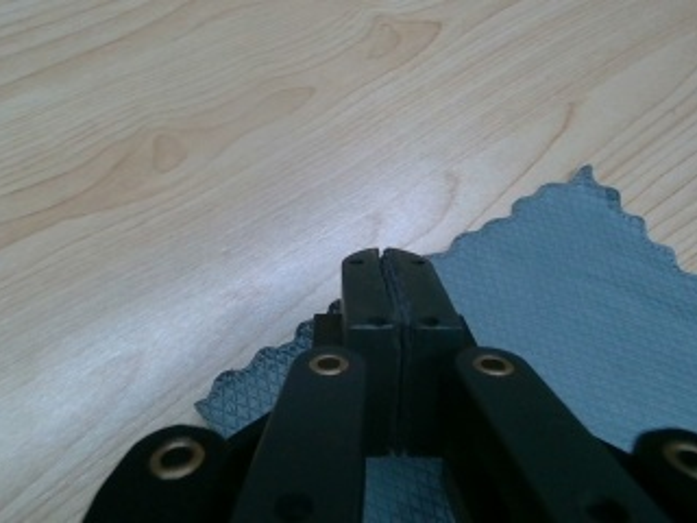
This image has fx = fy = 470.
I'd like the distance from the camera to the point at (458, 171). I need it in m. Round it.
0.17
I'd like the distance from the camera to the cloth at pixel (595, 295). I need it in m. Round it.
0.15
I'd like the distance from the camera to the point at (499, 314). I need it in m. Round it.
0.15
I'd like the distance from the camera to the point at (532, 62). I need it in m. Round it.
0.20
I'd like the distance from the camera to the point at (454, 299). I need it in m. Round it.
0.15
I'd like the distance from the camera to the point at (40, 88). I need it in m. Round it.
0.16
